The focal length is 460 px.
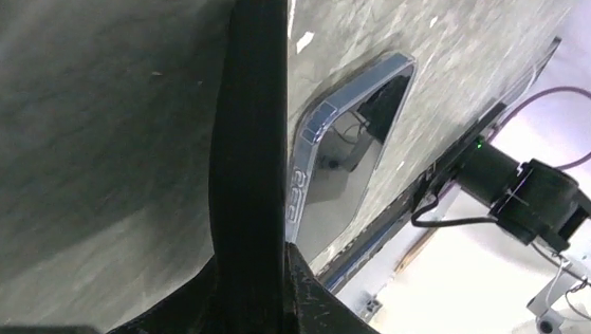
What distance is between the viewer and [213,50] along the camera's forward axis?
12.3cm

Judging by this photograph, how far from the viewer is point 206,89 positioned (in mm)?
131

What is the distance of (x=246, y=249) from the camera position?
86mm

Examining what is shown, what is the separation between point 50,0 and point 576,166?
873mm

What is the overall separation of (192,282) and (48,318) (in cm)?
6.4

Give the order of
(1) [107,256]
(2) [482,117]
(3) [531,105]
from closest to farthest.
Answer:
(1) [107,256]
(2) [482,117]
(3) [531,105]

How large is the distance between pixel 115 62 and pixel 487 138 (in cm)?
63.5

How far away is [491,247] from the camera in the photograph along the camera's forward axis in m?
1.121

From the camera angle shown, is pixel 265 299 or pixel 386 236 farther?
pixel 386 236

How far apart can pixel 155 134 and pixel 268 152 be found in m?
0.054

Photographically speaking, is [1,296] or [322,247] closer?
[1,296]

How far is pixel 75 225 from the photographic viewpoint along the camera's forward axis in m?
0.121

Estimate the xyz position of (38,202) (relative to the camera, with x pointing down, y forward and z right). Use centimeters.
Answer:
(0.8, 10.5, -6.1)

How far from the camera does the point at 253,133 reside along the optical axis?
0.084 metres

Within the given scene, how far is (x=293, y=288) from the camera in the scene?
100 mm

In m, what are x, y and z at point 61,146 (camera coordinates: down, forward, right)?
(-0.005, 0.102, -0.053)

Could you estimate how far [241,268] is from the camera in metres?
0.089

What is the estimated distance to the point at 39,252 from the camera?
0.115 meters

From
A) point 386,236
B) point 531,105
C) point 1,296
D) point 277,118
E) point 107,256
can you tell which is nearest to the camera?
point 277,118

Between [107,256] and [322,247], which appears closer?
[107,256]

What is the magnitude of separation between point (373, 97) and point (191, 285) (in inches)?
5.17

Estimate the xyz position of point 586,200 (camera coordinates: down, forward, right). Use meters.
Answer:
(0.037, 0.505, 0.319)

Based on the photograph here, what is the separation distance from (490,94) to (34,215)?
497mm
